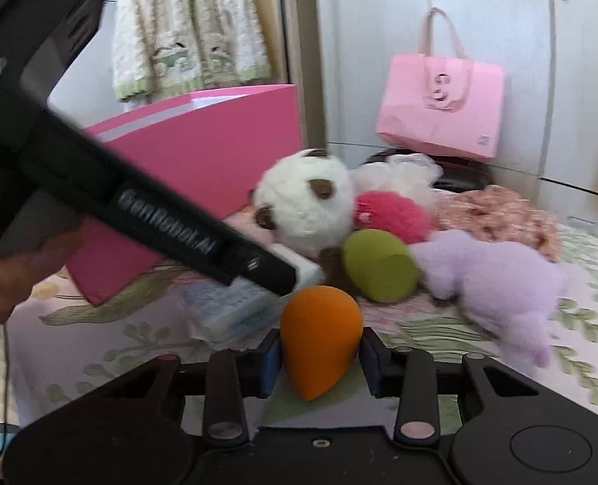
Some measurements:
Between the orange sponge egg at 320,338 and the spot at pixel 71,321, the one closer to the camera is the orange sponge egg at 320,338.
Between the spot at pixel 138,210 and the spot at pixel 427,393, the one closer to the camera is the spot at pixel 427,393.
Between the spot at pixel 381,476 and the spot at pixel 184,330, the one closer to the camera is the spot at pixel 381,476.
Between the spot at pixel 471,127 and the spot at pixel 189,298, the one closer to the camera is the spot at pixel 189,298.
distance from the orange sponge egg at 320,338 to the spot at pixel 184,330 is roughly 10.6 centimeters
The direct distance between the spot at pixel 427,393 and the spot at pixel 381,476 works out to 3.1 centimeters.
